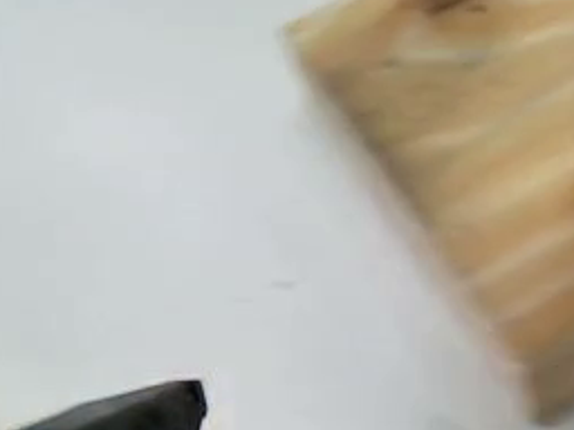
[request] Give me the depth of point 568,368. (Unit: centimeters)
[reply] 13.8 cm
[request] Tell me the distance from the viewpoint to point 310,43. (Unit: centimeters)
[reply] 22.9 cm
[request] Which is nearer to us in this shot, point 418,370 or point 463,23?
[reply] Point 418,370
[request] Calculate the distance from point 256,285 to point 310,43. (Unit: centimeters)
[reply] 8.0 cm
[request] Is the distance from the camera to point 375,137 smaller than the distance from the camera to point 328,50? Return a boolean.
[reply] True
